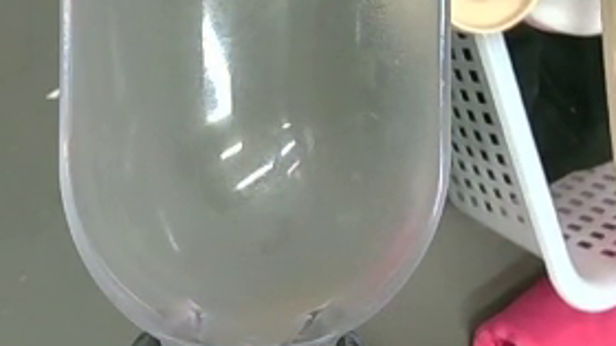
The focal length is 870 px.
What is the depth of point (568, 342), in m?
0.475
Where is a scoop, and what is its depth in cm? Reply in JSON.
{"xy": [254, 27], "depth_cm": 12.3}
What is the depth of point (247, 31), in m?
0.123
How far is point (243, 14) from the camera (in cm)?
12.3
